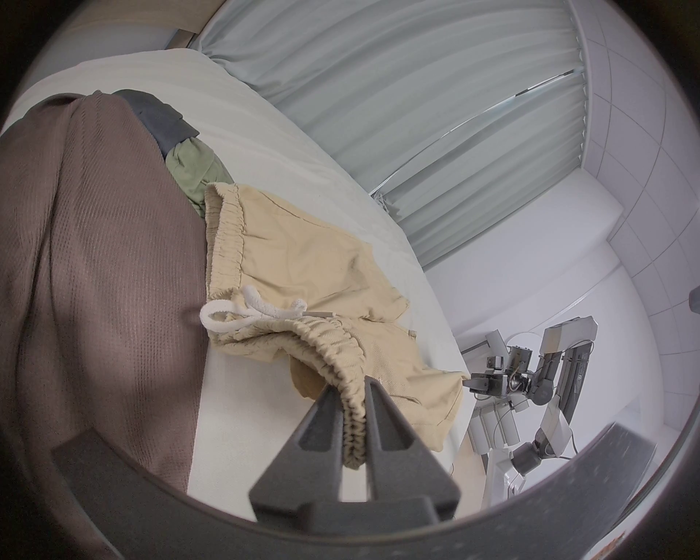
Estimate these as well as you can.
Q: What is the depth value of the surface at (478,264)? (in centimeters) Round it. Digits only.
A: 193
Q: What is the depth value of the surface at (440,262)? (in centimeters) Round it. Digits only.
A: 218
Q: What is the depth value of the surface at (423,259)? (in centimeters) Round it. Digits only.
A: 208
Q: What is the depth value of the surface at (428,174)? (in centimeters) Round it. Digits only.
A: 124
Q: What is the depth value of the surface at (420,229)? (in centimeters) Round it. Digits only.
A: 178
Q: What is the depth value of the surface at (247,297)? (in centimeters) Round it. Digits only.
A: 13
